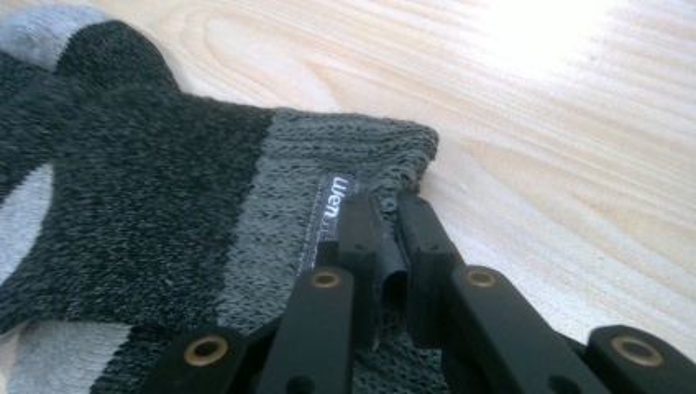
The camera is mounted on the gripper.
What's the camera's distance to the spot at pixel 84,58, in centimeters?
17.7 centimetres or so.
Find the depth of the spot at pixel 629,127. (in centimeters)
That's 13.8 centimetres.
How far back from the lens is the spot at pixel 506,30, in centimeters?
Roughly 16.2 centimetres.
